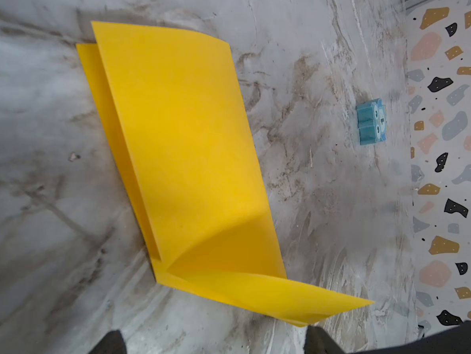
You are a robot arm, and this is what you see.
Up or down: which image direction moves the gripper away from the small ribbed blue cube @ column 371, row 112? down
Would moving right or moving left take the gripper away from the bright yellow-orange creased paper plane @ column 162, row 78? right
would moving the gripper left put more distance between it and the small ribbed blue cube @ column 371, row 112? yes
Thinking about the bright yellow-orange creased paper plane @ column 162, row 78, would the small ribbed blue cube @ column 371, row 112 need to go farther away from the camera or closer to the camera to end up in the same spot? closer
